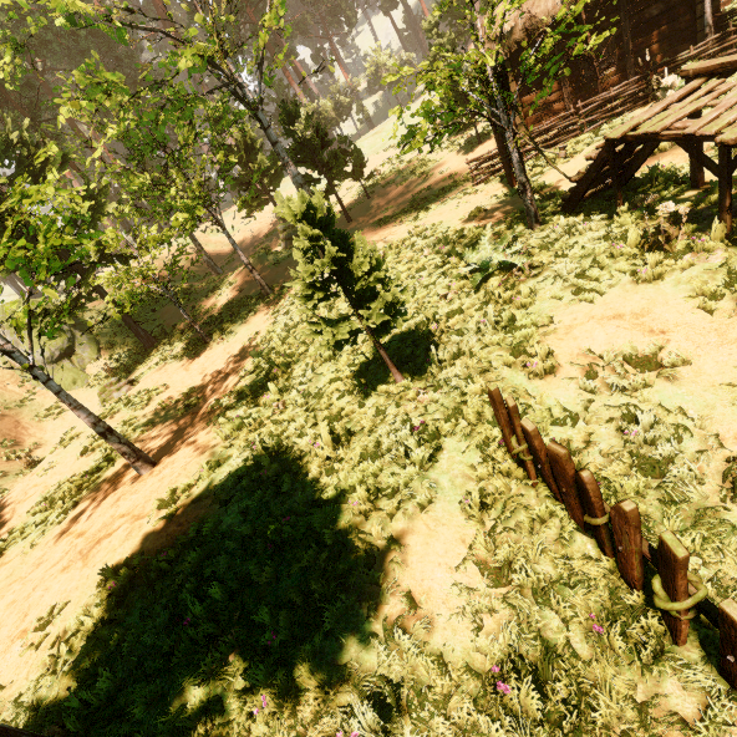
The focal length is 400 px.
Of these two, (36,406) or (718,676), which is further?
(36,406)

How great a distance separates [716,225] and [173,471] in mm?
10317

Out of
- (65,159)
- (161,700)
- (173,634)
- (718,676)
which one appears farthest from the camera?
(65,159)

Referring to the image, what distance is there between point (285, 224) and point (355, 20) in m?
42.4

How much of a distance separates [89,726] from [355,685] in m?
3.10

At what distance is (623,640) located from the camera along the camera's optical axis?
3.29 meters

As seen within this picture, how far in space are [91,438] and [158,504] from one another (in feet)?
26.0

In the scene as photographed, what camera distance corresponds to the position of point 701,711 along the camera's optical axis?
283 cm

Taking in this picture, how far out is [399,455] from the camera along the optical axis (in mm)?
5735

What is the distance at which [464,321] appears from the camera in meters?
7.57

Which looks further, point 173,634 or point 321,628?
point 173,634

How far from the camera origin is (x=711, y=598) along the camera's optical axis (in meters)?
3.32

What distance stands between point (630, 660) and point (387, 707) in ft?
6.84

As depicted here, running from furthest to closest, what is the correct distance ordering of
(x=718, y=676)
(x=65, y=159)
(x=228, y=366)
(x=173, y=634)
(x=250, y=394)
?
(x=65, y=159) → (x=228, y=366) → (x=250, y=394) → (x=173, y=634) → (x=718, y=676)

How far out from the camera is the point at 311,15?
1978 inches

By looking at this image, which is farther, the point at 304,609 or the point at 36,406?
the point at 36,406

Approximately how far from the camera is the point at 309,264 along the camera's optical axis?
20.7ft

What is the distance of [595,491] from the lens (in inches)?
124

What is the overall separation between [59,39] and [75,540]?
1940 inches

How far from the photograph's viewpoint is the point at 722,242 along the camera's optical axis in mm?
5840

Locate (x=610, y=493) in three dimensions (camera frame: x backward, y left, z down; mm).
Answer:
(-4210, -2540, 1320)

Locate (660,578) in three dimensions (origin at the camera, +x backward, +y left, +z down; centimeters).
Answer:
(-293, -214, 154)

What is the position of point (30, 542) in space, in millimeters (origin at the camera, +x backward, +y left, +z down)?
(-9244, 8108, 4168)
